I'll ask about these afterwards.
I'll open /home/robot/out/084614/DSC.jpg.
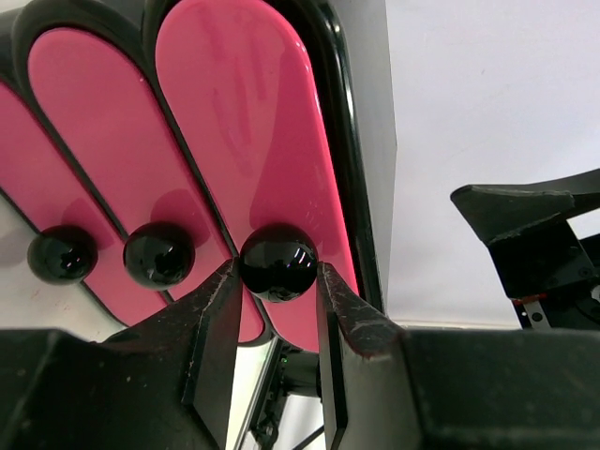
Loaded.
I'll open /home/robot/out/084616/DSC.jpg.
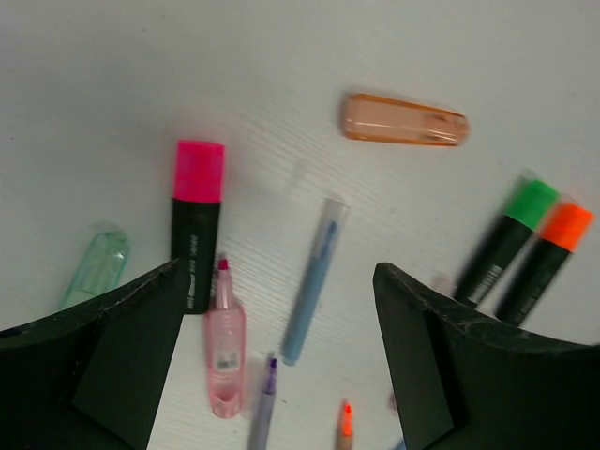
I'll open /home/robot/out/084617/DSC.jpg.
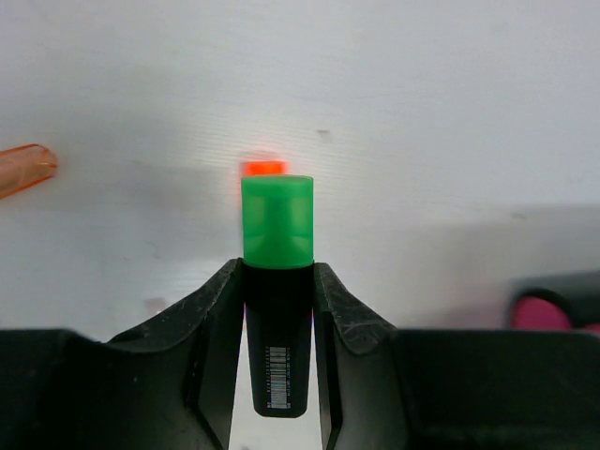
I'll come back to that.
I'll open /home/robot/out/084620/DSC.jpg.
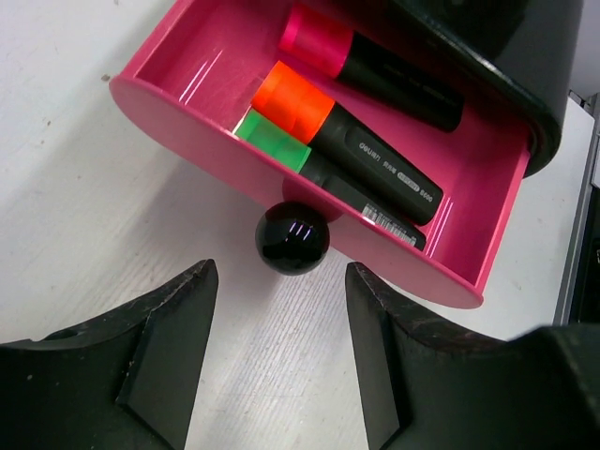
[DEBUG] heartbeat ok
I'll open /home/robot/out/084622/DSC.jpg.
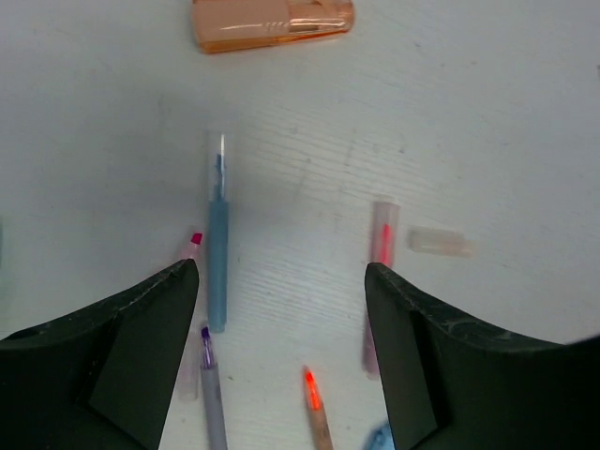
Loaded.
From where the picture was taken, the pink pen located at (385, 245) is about 236 mm away.
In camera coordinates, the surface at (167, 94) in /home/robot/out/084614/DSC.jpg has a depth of 121 mm.
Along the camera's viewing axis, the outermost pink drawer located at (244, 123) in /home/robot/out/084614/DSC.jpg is 122 mm out.
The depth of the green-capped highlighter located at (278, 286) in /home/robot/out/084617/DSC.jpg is 139 mm.
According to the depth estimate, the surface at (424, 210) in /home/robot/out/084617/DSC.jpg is 302 mm from the camera.
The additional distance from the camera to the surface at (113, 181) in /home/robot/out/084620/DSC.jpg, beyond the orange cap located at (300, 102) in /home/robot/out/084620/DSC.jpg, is 100 mm.
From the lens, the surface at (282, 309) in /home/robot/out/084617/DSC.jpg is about 143 mm away.
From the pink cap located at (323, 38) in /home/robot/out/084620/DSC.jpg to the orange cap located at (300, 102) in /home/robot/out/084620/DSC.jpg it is 38 mm.
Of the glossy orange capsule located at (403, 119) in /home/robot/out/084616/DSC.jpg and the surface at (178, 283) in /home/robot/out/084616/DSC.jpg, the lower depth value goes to the surface at (178, 283) in /home/robot/out/084616/DSC.jpg.
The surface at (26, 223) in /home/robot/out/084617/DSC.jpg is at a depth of 212 mm.
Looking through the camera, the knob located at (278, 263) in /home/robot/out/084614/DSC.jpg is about 131 mm away.
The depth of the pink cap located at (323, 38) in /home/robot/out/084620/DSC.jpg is 176 mm.
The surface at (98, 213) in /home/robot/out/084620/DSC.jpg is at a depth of 257 mm.
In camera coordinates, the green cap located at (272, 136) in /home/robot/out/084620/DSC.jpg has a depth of 161 mm.
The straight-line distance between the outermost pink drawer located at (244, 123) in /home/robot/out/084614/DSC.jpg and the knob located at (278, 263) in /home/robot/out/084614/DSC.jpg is 49 mm.
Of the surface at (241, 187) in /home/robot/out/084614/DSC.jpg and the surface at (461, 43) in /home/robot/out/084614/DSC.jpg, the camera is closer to the surface at (241, 187) in /home/robot/out/084614/DSC.jpg.
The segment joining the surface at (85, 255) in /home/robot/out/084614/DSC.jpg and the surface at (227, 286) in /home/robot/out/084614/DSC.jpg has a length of 106 mm.
